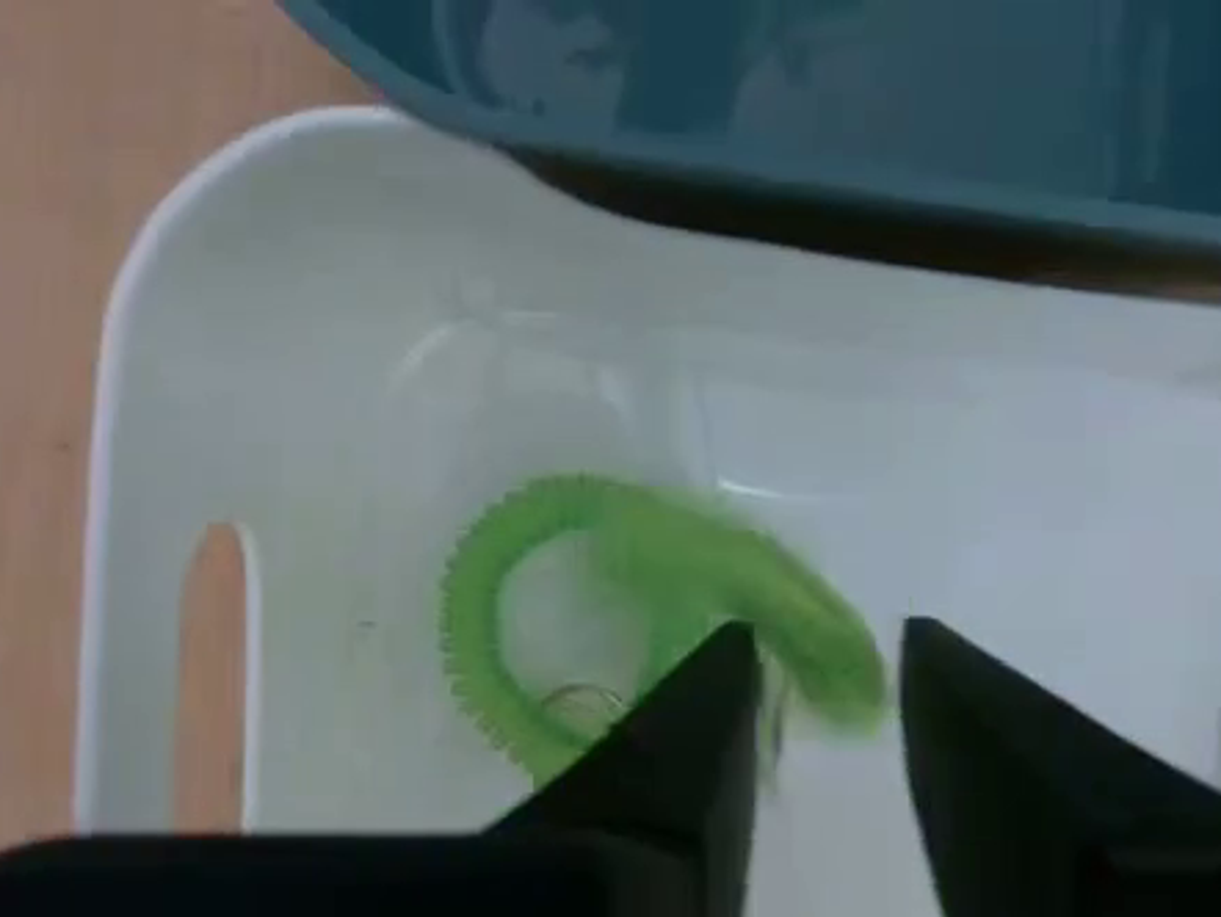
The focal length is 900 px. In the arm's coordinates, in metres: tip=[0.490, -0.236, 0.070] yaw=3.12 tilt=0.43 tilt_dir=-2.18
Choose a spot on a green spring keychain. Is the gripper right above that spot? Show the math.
Green spring keychain: pixel (664, 625)
Spot straight below the gripper: (722, 603)
Gap right in the image ~ -0.011 m
Gap up in the image ~ -0.003 m
Image right, in the arm's axes = (cos(yaw), sin(yaw)) = (cos(3.12), sin(3.12)) = (-1.000, 0.022)
Image up, in the arm's axes = (-sin(yaw), cos(yaw)) = (-0.022, -1.000)
Move = gap right * image right + gap up * image up = -0.011 * (-1.000, 0.022) + (-0.003) * (-0.022, -1.000) = (0.011, 0.003) m
New position = tip + move = (0.490, -0.236) + (0.011, 0.003) = (0.501, -0.233) m
Length of the move = sqrt(0.011**2 + 0.003**2) = 0.011 m
Lined up (within 0.02 m)? 0.011 < 0.02, so yes
